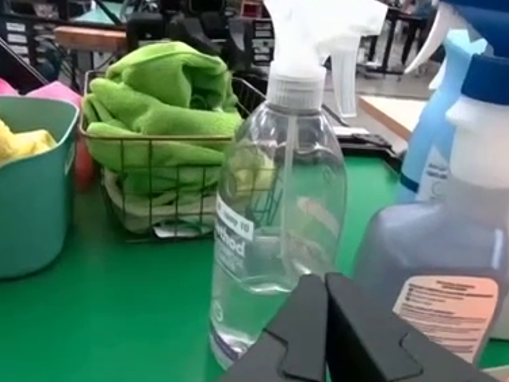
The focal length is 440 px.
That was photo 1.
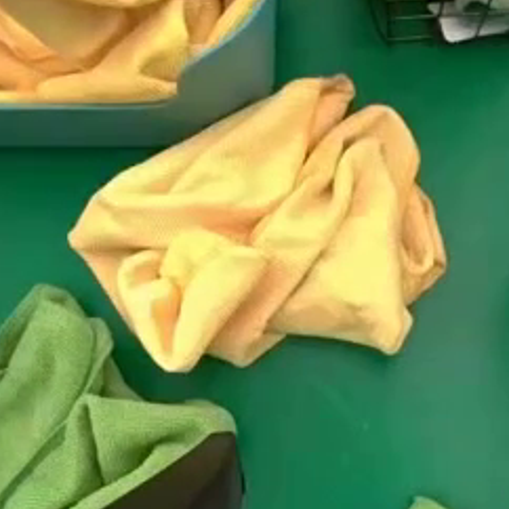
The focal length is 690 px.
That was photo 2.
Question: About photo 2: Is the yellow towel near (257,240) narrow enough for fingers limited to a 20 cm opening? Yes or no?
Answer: Yes.

